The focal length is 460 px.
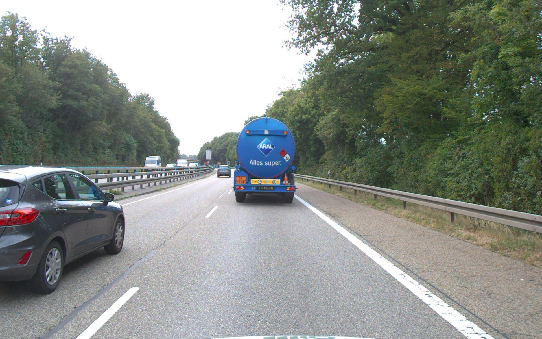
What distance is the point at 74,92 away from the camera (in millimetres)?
56213

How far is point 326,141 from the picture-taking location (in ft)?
156

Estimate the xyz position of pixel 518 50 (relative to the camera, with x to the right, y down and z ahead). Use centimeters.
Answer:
(747, -338, 1397)

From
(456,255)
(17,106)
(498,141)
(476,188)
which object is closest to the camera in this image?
(456,255)

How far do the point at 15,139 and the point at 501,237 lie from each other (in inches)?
1898

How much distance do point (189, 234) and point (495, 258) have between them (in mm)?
6198

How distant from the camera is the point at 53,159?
5590cm

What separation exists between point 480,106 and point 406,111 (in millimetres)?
7849

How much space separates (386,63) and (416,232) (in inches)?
652

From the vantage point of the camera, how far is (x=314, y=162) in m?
58.9

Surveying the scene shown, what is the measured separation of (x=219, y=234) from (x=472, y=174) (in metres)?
10.4

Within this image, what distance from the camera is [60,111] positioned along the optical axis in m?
59.4

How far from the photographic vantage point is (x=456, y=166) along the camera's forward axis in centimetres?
1756

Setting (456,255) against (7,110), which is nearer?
(456,255)

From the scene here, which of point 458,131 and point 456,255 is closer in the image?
point 456,255

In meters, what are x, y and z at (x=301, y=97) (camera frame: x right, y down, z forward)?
(3.92, -9.67, 67.23)

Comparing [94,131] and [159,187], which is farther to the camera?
[94,131]

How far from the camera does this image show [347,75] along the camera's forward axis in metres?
28.4

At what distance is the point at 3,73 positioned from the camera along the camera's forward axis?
40.3m

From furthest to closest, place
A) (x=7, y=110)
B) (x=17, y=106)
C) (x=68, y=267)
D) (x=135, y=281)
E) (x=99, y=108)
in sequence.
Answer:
(x=99, y=108)
(x=17, y=106)
(x=7, y=110)
(x=68, y=267)
(x=135, y=281)

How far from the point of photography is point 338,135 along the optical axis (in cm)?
4096

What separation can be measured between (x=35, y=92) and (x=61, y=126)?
11.0 metres

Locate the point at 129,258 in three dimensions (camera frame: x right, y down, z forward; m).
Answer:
(-2.38, 1.43, 7.43)
